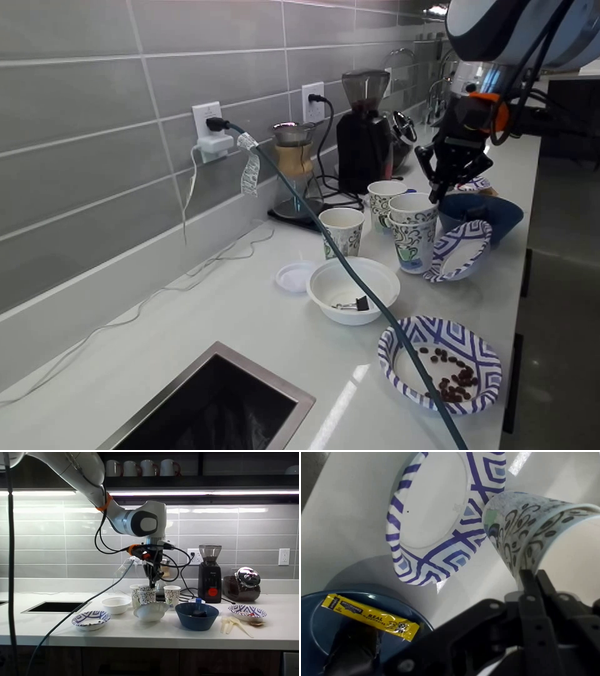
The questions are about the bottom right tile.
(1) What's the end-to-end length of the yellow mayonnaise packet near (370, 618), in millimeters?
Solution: 109mm.
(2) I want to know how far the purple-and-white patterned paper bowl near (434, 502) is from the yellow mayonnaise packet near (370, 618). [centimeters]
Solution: 15.7cm.
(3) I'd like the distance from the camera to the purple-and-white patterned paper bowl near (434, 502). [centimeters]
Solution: 27.8cm.
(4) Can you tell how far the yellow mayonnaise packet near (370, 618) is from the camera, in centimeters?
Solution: 30.8cm.
